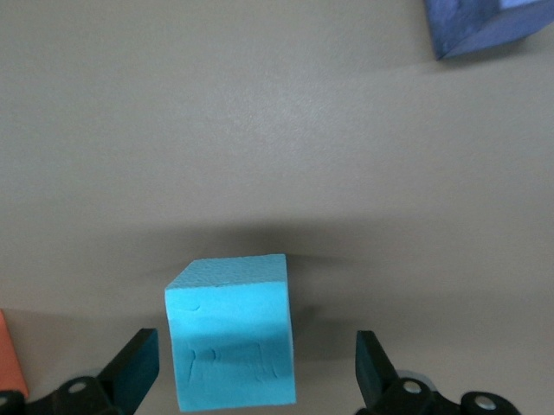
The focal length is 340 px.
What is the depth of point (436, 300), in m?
0.218
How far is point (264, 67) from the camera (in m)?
0.201
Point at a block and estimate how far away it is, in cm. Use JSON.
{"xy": [226, 303], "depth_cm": 15.4}
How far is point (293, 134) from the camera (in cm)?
20.5
